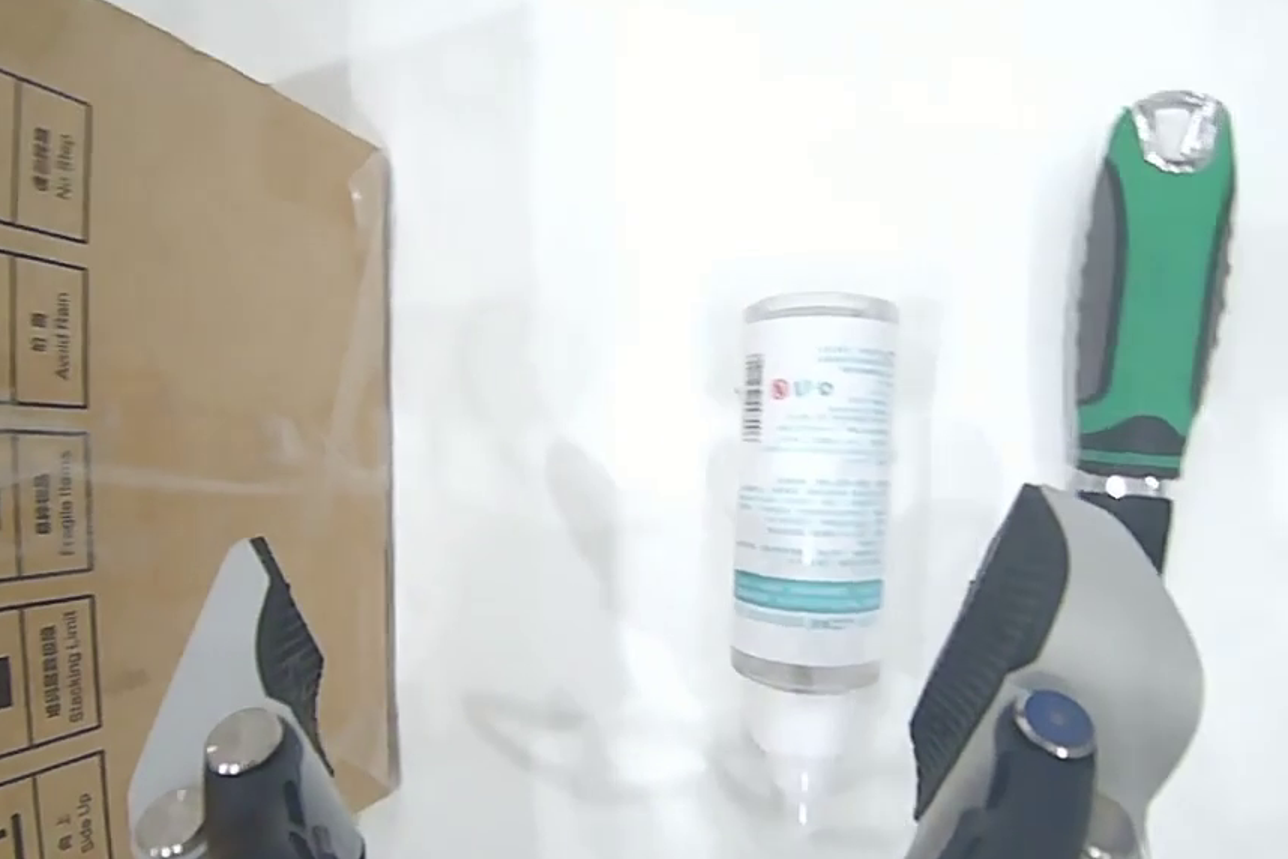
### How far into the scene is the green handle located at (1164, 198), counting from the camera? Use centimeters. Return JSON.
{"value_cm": 15.1}

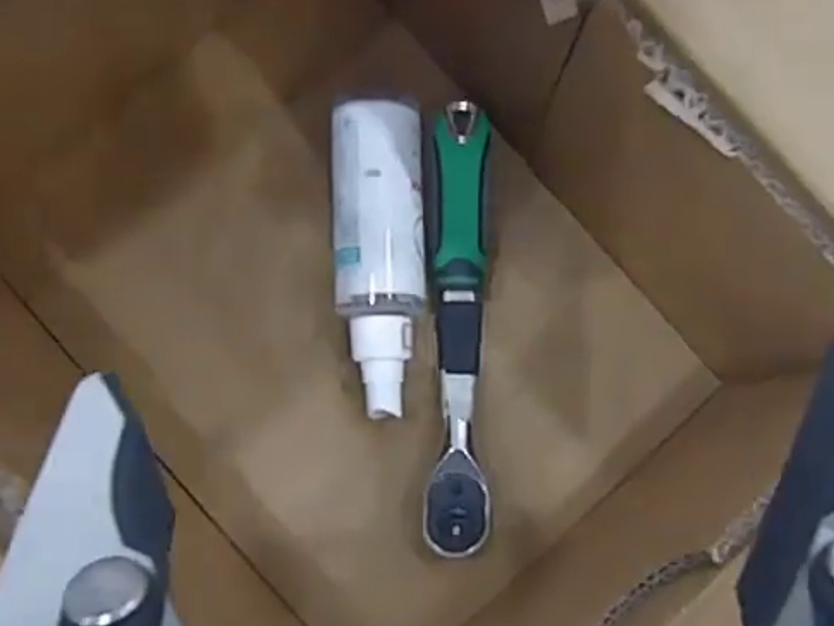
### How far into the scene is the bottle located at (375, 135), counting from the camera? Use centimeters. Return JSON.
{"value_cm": 34.8}

